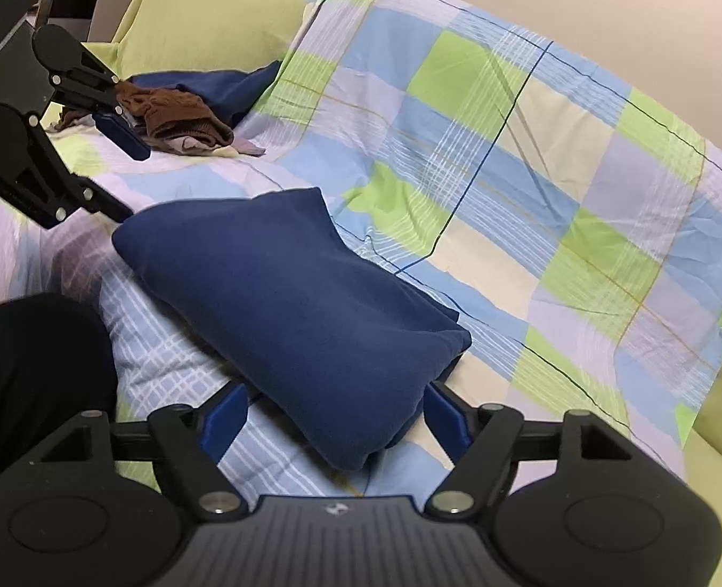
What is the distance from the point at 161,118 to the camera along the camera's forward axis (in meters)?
0.569

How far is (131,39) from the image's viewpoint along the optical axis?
40.45 inches

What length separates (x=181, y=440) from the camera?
72mm

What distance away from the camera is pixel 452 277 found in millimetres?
575

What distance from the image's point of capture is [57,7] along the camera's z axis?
4.950 ft

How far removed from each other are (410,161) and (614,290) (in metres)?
0.453

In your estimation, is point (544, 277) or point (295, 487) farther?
point (544, 277)

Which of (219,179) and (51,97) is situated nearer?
(51,97)

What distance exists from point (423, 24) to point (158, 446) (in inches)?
33.55

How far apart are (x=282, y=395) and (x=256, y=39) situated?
3.152 ft

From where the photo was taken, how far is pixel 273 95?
78.8 cm

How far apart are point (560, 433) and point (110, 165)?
562 mm

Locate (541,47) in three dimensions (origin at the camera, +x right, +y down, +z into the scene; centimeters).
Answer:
(36.6, -48.4, 62.8)

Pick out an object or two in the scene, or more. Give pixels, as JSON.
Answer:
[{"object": "folded navy blue garment", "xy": [293, 317]}]

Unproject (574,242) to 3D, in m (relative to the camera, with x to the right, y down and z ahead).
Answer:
(0.389, -0.091, 0.650)

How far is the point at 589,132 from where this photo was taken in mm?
605

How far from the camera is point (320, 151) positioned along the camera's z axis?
77.0 centimetres

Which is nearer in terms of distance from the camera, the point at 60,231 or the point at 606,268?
the point at 60,231
